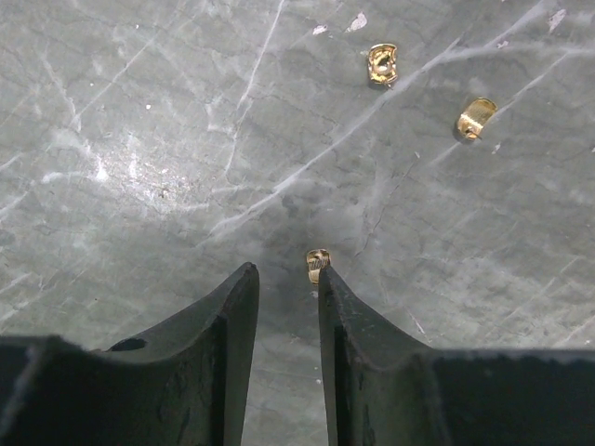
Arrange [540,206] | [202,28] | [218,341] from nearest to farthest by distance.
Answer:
[218,341]
[202,28]
[540,206]

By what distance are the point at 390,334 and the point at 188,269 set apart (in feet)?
0.330

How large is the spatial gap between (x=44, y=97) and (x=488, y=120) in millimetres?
158

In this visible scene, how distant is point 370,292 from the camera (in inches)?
6.53

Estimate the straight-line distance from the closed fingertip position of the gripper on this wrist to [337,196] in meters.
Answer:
0.034

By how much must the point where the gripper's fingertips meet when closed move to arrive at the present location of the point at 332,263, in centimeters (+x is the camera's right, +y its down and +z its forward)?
(1.8, -0.2, 1.2)

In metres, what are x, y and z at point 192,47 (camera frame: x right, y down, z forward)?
(-0.035, -0.059, 0.135)

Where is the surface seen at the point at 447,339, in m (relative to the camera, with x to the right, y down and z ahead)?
(0.066, 0.051, 0.174)

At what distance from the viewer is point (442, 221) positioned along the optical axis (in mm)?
156

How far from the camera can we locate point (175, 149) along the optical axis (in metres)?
0.146

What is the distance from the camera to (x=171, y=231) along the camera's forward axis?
15.6cm

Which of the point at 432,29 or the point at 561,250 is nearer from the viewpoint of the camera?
the point at 432,29

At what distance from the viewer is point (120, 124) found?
14.3cm

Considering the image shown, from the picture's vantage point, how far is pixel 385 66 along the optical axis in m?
0.135

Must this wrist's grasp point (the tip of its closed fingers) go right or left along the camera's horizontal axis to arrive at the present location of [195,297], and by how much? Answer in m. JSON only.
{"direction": "left", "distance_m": 0.038}

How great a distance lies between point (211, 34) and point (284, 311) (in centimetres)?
10.8

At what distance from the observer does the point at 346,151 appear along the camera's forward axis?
0.147m

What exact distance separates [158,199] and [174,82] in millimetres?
43

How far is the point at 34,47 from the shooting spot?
0.442ft

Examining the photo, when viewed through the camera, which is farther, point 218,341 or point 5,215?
point 5,215

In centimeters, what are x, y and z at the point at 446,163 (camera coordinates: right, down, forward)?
(5.6, -2.2, 14.9)

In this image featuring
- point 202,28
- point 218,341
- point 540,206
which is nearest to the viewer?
point 218,341

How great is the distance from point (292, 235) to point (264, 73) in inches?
2.36

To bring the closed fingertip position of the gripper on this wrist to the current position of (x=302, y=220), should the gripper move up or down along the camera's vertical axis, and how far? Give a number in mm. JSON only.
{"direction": "up", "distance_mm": 19}

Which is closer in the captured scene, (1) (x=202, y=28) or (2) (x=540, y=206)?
(1) (x=202, y=28)

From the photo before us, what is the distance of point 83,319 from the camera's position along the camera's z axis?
0.168 m

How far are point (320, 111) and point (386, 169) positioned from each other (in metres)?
0.033
